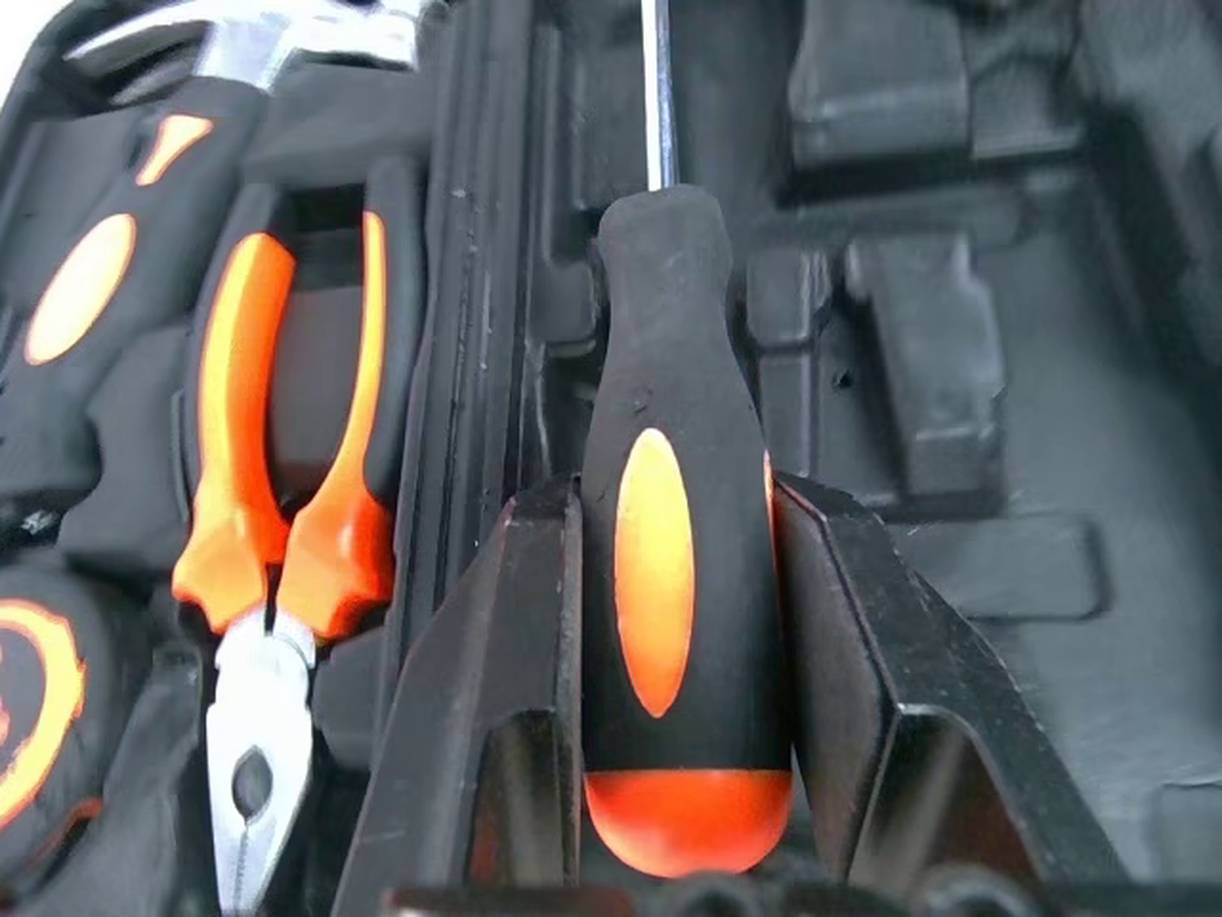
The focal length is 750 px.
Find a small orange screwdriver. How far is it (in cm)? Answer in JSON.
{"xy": [684, 715], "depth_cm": 7.2}
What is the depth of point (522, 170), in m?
0.15
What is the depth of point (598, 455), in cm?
8.6
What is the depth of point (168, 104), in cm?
18.9
